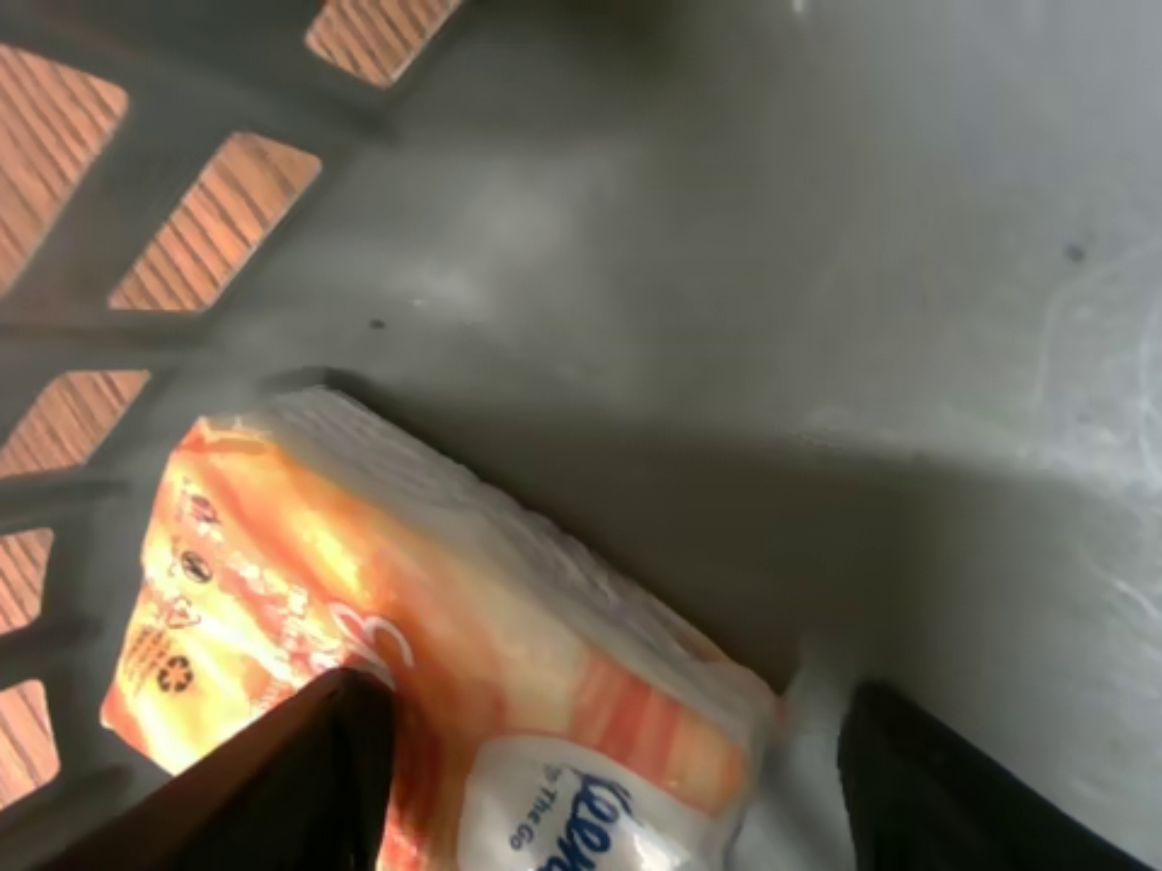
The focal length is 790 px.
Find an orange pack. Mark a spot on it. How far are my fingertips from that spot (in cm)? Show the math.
Where the fingertips would meet: at (603, 716), depth ≈ 9.5 cm
Orange pack: at (342, 555), depth ≈ 8.2 cm
Forward = object depth - fingertip depth = 8.2 - 9.5 = -1.3 cm
Right of the fingertips ≈ -2.7 cm
Down from the fingertips ≈ -2.1 cm
Straight-line distance = √(forward² + right² + down²) = √((-1.3)² + (-2.7)² + (-2.1)²) = 3.7 cm
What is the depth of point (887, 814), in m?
0.082
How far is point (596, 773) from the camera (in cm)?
7.6
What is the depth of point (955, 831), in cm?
6.7
